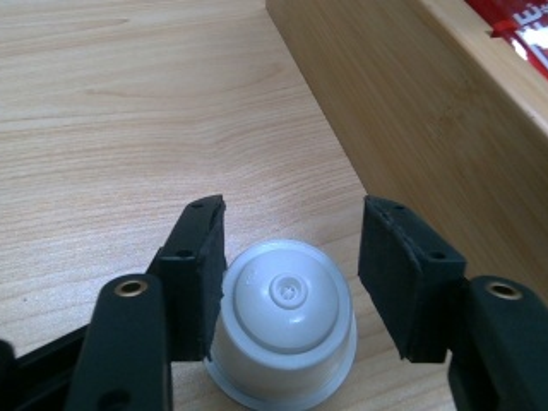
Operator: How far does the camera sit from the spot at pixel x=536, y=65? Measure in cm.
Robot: 9.7 centimetres
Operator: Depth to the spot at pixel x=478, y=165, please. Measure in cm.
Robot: 10.2 centimetres
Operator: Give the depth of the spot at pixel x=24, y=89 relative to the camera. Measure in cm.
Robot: 17.4 centimetres
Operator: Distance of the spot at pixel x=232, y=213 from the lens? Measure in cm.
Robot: 15.0 centimetres
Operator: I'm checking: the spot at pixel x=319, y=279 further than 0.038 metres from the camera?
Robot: yep
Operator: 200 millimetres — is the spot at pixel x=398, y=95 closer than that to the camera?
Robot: yep
